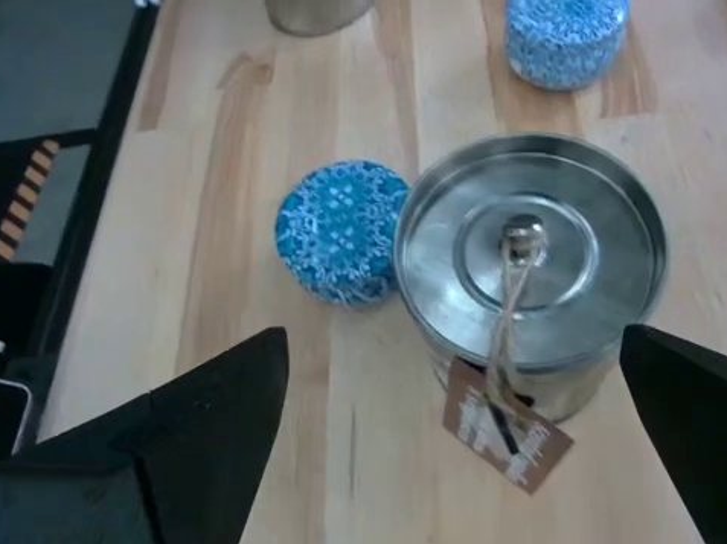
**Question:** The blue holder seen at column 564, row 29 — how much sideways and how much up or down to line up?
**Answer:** 0.059 meters right, 0.081 meters up

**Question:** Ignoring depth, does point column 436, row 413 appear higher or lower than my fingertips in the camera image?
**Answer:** lower

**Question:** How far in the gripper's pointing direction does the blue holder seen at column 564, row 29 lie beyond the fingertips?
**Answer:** 0.170 meters

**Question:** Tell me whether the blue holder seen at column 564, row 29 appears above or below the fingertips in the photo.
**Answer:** above

